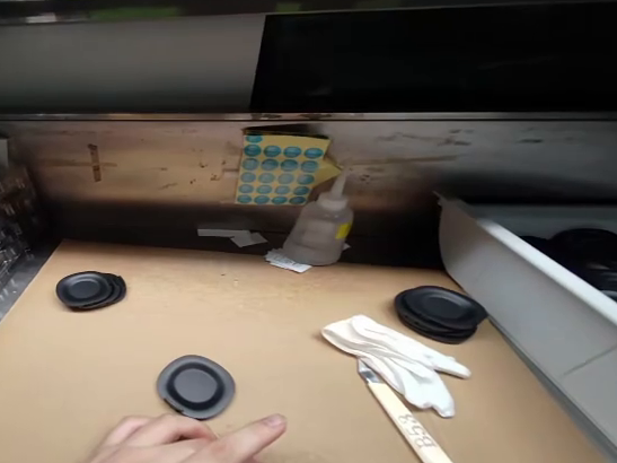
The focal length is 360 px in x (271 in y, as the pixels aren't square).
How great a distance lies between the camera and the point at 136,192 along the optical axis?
45.1 cm

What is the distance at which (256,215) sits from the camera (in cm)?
52.5

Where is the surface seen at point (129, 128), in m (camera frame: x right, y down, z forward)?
(-0.194, -0.162, 0.375)

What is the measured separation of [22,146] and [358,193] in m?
0.438

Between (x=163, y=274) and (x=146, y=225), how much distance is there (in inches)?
5.19

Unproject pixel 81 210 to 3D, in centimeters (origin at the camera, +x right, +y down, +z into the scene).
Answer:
(-31.8, -4.1, 45.3)

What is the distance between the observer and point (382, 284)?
49.9 cm

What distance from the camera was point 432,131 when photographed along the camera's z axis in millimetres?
470

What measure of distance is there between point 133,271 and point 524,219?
1.616 feet

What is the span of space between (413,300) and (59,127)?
1.532 ft

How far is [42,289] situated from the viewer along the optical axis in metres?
0.337

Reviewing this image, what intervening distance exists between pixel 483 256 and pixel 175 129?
369 millimetres

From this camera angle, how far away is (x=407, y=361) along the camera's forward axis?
375mm

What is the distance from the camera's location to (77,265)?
1.272 feet

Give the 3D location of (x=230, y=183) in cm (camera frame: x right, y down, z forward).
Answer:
(-9.1, -8.2, 46.1)

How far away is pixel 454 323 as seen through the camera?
43.3 centimetres

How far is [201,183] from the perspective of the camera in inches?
17.92

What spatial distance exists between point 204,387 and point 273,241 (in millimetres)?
278
